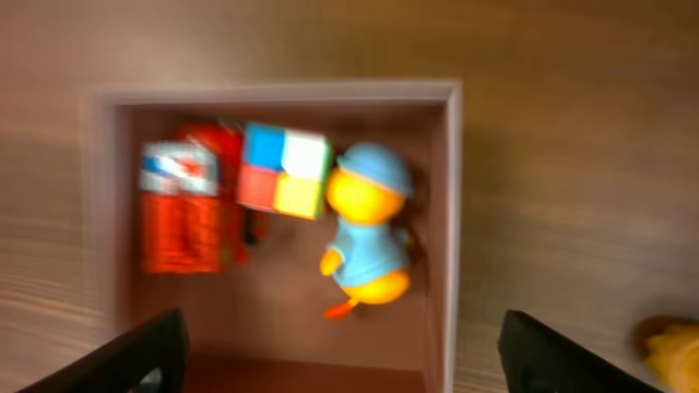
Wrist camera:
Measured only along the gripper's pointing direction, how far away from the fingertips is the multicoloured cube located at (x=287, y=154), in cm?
14.5 cm forward.
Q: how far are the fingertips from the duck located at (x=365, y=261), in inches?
The duck located at (x=365, y=261) is 5.2 in away.
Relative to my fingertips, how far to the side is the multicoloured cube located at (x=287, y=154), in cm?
3.8 cm to the left.
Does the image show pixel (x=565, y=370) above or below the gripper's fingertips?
In the image, pixel (x=565, y=370) is below the gripper's fingertips.
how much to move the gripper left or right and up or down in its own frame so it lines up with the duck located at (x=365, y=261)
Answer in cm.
Move 1.1 cm to the right and 6.2 cm down.
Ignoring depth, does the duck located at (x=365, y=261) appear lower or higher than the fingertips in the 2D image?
The duck located at (x=365, y=261) is higher in the 2D image.
